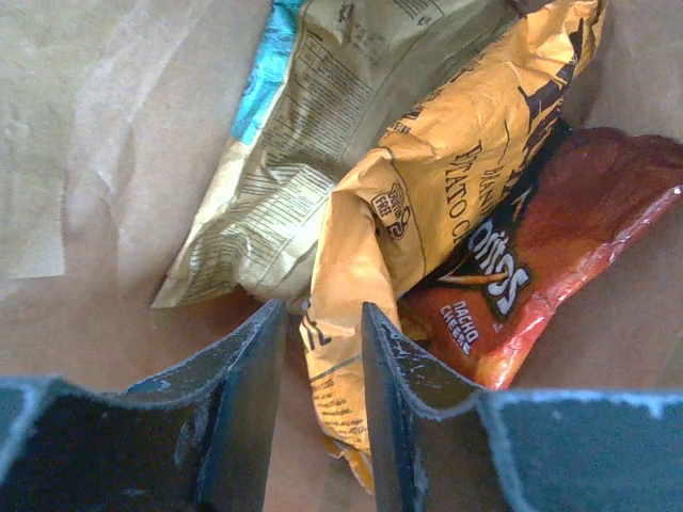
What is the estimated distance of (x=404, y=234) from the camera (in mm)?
192

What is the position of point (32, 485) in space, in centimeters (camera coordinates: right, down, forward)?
(-2.3, 1.7, 3.0)

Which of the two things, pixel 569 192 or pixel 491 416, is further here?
pixel 569 192

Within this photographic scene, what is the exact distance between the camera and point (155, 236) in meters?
0.232

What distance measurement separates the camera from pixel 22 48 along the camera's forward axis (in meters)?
0.145

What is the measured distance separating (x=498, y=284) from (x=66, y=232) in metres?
0.211

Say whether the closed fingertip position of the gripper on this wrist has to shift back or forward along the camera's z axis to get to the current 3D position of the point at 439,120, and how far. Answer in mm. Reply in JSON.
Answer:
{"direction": "forward", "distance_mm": 30}

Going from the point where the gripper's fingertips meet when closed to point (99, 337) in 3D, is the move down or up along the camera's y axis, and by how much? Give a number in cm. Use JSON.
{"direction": "down", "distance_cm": 2.1}

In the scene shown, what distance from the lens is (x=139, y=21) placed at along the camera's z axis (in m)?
0.169

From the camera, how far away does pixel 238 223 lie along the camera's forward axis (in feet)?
0.895

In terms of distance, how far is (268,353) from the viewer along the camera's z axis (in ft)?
0.317

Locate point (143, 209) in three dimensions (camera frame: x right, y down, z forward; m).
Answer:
(-0.104, -0.026, 0.219)

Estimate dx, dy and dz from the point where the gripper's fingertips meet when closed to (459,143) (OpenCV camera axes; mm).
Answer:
(50, -68, 30)

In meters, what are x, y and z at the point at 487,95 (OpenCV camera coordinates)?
(0.064, -0.071, 0.180)

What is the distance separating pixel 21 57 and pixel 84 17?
27 millimetres

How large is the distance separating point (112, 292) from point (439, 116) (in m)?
0.186

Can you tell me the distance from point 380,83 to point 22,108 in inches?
7.28

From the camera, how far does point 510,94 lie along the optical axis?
0.182m

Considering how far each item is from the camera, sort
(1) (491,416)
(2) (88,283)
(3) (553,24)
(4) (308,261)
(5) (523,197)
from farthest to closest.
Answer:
(4) (308,261) → (5) (523,197) → (2) (88,283) → (3) (553,24) → (1) (491,416)

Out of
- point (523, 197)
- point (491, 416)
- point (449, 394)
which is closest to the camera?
point (491, 416)

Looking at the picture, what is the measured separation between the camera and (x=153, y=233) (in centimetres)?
23.0

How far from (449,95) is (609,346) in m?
0.132

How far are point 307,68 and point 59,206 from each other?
14.0cm

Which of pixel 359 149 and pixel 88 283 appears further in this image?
pixel 359 149

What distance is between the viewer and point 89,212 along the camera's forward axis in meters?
0.191

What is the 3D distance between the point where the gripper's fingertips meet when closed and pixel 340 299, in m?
0.014

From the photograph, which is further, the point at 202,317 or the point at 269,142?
the point at 202,317
